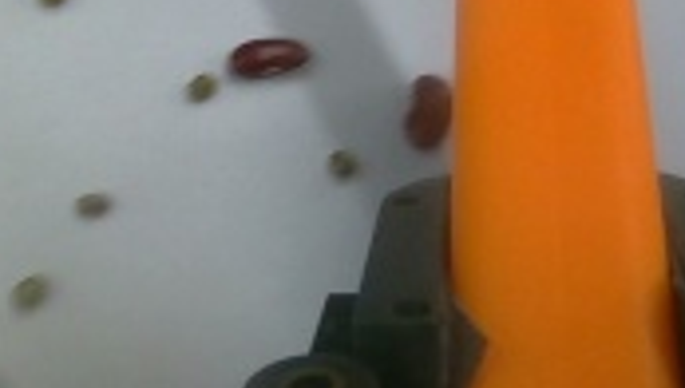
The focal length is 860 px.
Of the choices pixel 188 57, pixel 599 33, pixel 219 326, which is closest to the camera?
pixel 599 33

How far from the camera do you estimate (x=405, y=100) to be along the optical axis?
0.551 feet

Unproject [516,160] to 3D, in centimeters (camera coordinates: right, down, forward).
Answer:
(1.7, -0.3, 8.3)

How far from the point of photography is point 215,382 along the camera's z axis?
0.14 meters

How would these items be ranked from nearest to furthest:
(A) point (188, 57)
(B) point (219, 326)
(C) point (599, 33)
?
(C) point (599, 33)
(B) point (219, 326)
(A) point (188, 57)

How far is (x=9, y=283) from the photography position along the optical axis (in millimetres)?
144

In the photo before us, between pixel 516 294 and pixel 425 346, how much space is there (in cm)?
1.1

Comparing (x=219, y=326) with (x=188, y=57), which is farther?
(x=188, y=57)

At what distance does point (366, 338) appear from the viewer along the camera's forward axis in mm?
76

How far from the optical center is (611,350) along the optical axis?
0.247 ft

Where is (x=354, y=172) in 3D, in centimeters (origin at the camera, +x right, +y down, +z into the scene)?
(0.3, -0.4, 15.9)

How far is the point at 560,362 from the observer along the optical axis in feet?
0.25

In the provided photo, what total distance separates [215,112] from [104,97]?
1.9 centimetres

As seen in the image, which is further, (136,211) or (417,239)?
(136,211)

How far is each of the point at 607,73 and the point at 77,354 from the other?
94 mm

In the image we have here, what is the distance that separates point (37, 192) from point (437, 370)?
0.322 feet

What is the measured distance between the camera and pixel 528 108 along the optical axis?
0.08 m

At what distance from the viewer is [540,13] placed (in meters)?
0.09

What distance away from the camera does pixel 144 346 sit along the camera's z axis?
14.1 cm

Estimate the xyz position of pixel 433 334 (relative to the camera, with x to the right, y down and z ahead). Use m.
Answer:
(0.008, 0.012, 0.075)

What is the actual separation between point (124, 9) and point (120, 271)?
2.12 inches

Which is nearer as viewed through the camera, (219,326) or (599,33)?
(599,33)

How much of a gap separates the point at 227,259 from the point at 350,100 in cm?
4.0
